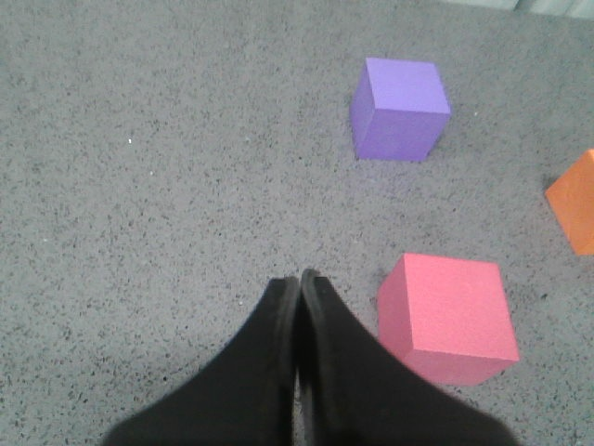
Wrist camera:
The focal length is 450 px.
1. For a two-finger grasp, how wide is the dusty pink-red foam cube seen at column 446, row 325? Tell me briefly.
roughly 8.0 cm
